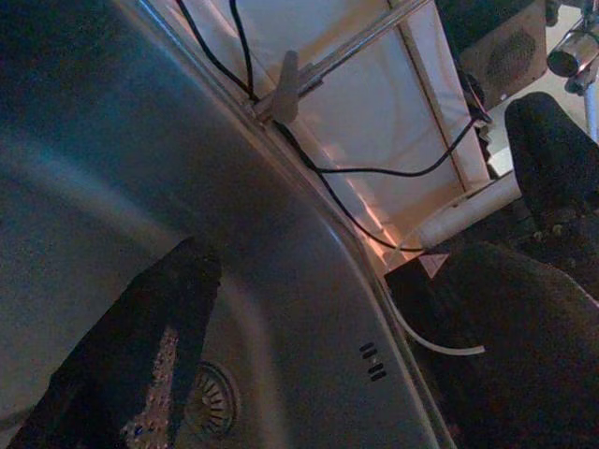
Q1. Depth-wise, which is further back, pixel (211, 68) or pixel (381, 76)?
A1. pixel (381, 76)

Q2. Could you figure out which of pixel (451, 403) and pixel (476, 151) is farther away?
A2. pixel (476, 151)

Q3. i need the depth for pixel (44, 52)
I need it in millimetres. Roughly is fine.
A3. 264 millimetres

